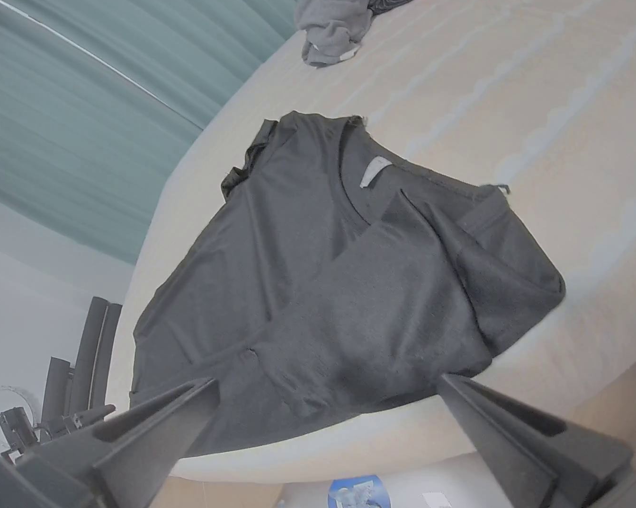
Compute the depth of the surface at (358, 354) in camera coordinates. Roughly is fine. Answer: Measured from the camera, the surface at (358, 354) is 5 inches away.
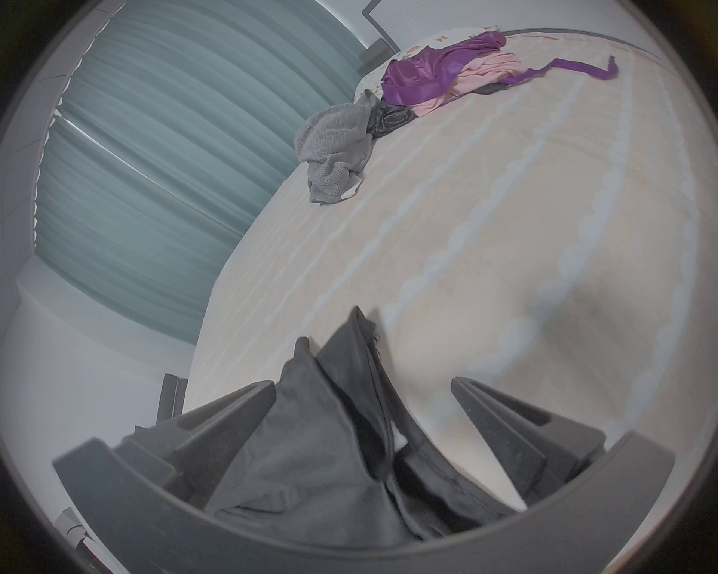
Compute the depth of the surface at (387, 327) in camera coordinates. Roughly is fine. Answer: Measured from the camera, the surface at (387, 327) is 6 inches away.
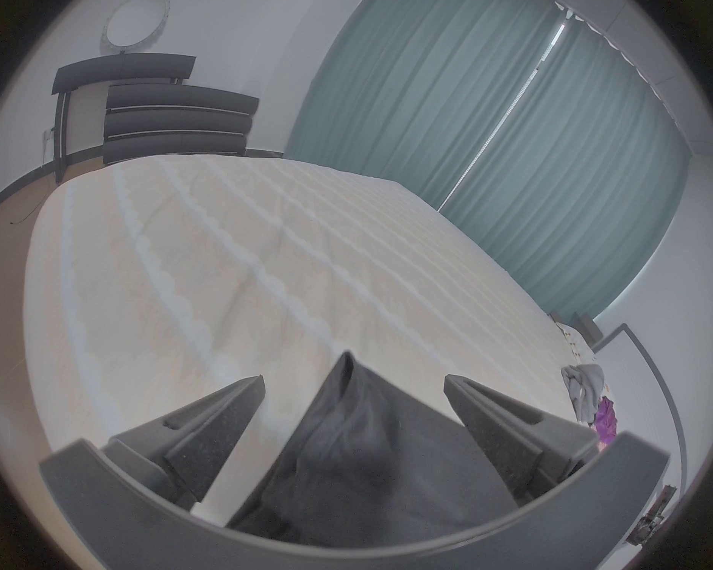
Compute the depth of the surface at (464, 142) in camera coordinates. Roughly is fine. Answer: Measured from the camera, the surface at (464, 142) is 43 inches away.
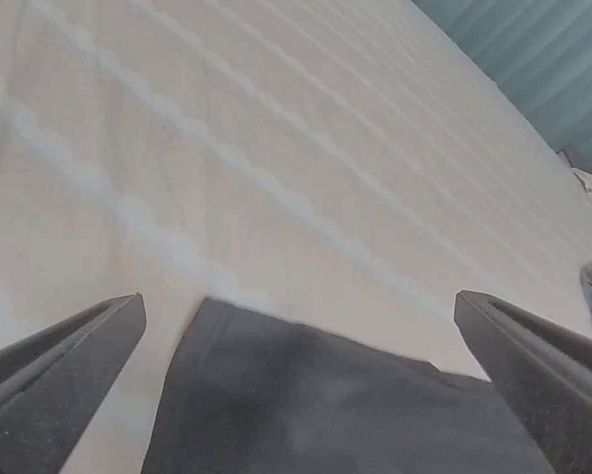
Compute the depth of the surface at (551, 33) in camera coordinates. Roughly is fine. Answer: Measured from the camera, the surface at (551, 33) is 40 inches away.
